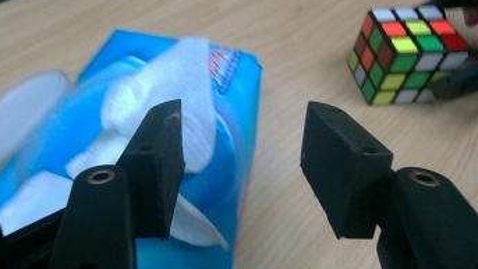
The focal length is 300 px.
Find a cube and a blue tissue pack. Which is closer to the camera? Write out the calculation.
Cube: at (411, 48), depth ≈ 21.1 cm
Blue tissue pack: at (176, 262), depth ≈ 13.4 cm
Comparison: 13.4 < 21.1
Closer to the camera: blue tissue pack
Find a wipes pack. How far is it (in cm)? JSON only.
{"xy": [94, 133], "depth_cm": 15.7}
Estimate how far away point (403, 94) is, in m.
0.240
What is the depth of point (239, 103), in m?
0.183
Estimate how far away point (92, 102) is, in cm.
16.8
